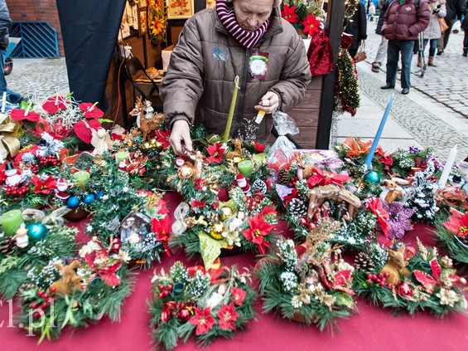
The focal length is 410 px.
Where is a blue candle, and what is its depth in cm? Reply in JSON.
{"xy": [378, 134], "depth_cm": 115.7}
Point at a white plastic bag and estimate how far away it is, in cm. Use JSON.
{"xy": [282, 139], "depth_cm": 139.1}
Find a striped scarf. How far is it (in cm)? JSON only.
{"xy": [232, 21], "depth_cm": 153.9}
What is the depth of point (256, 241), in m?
0.993
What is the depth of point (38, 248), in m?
0.968
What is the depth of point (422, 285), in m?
0.929
